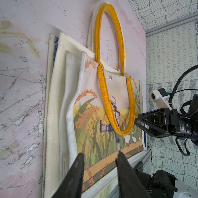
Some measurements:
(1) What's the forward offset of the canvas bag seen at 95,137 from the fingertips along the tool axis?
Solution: approx. 11.3 centimetres
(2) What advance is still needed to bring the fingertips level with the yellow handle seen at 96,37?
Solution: approx. 23.7 centimetres
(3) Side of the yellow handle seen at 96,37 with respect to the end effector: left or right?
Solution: left
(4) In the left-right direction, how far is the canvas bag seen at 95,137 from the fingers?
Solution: 1.2 centimetres left
